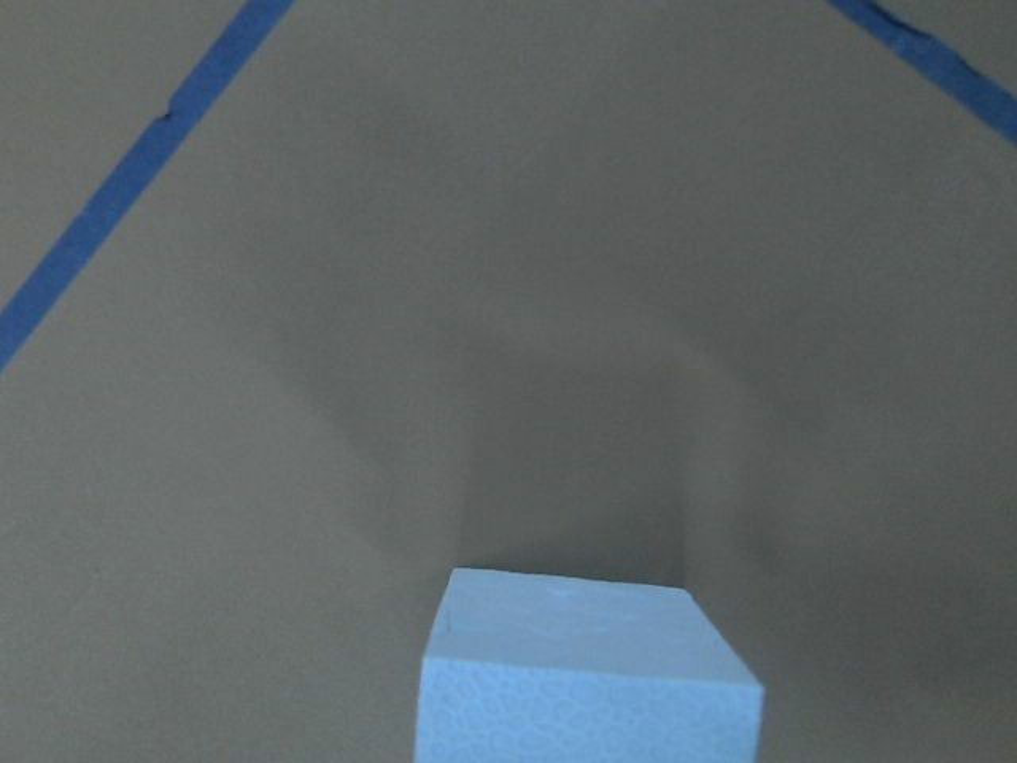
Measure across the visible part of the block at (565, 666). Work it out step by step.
Physical span: about 5.9 cm
Opposite edges: (421, 666), (746, 666)
Apparent span = 746 - 421 = 325 px
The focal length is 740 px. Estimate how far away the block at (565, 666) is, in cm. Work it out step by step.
Depth = focal length * physical span / apparent span = 740 * 5.9 / 325 = 13.4 cm
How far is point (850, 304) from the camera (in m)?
0.19
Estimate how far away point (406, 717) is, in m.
0.20
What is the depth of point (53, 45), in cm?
19.8
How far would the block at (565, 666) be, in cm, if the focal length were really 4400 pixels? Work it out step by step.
Depth = focal length * physical span / apparent span = 4400 * 5.9 / 325 = 79.9 cm
